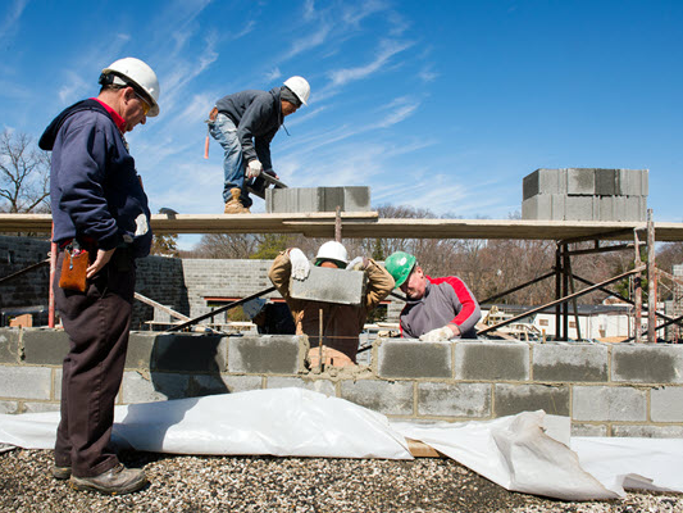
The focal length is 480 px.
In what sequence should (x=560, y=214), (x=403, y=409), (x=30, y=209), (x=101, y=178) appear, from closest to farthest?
(x=101, y=178) < (x=403, y=409) < (x=560, y=214) < (x=30, y=209)

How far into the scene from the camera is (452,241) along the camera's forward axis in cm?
3064

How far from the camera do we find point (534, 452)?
8.54 feet

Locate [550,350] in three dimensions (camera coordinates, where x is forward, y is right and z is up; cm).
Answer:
(358, 154, -69)

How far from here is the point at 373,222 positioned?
4627 mm

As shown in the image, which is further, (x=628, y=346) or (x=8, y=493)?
(x=628, y=346)

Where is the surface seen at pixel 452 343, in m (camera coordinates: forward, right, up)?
(3.54, 0.81, -0.63)

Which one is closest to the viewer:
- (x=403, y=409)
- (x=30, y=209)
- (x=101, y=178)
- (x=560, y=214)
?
(x=101, y=178)

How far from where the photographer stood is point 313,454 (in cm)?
278

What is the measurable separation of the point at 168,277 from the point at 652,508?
63.3 ft

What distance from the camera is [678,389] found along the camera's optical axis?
364cm

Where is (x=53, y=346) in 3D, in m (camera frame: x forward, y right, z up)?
(3.67, -2.23, -0.70)

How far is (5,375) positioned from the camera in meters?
3.75

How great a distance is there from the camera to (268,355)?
3.59 m

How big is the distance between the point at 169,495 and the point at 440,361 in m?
2.03

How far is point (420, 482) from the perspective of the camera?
2.56 m

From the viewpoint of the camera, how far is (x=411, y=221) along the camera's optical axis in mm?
4534

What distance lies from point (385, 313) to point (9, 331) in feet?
60.9

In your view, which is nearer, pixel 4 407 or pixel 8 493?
pixel 8 493

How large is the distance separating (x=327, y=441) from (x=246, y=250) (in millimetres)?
35957

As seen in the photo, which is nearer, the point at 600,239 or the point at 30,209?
the point at 600,239

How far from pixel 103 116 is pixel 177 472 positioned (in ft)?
6.18

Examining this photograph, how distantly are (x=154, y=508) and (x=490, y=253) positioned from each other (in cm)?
3183
